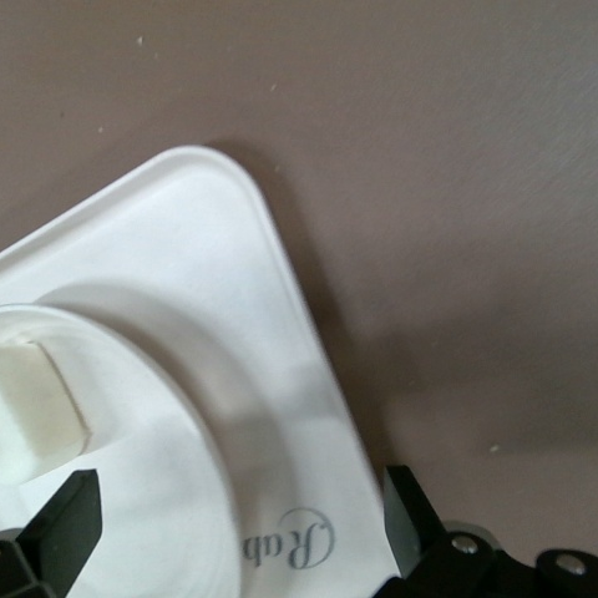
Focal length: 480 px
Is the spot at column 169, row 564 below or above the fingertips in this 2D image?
below
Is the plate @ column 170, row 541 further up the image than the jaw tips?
no
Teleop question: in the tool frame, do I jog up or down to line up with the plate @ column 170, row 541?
down
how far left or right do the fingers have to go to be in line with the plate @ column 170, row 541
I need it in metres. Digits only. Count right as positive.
-0.040
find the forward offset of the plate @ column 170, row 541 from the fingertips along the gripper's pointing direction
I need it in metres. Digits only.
0.063
